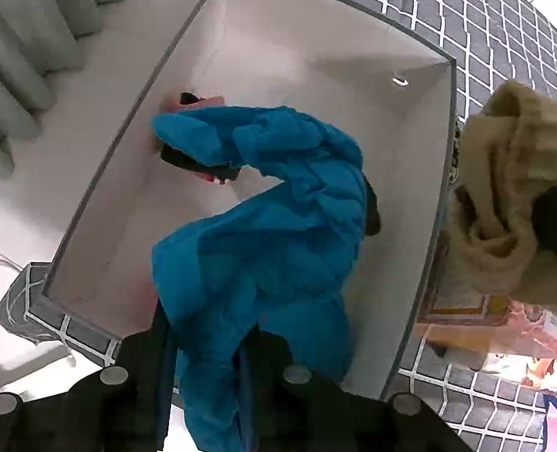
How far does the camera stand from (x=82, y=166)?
80.3 cm

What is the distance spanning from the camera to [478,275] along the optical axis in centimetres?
9.8

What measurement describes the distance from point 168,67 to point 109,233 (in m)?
0.120

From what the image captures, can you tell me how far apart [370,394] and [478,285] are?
0.440 ft

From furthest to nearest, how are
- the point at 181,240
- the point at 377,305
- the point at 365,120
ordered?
the point at 365,120
the point at 377,305
the point at 181,240

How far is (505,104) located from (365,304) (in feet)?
0.701

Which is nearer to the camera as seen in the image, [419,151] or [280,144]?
[280,144]

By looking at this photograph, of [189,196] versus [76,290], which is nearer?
[76,290]

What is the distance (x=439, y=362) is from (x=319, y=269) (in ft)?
0.916

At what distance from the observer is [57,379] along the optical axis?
2.244 ft

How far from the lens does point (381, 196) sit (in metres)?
0.319

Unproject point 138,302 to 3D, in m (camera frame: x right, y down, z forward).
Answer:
(-0.103, 0.058, 0.256)

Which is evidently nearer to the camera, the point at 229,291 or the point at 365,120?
the point at 229,291

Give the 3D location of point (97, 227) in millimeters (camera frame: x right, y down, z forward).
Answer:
(-110, 2, 205)

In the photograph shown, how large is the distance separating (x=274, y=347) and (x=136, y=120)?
0.529ft

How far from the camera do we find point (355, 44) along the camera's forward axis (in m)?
0.288

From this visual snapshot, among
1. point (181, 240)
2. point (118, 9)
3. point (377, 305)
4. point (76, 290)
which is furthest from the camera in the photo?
point (118, 9)

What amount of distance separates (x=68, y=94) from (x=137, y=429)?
1011 mm

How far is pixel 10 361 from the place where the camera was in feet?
2.209

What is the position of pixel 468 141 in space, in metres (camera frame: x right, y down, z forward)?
(0.060, -0.025, 0.100)

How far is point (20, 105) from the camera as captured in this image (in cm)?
71.8

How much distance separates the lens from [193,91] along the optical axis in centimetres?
30.2

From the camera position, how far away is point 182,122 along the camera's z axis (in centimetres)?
10.5
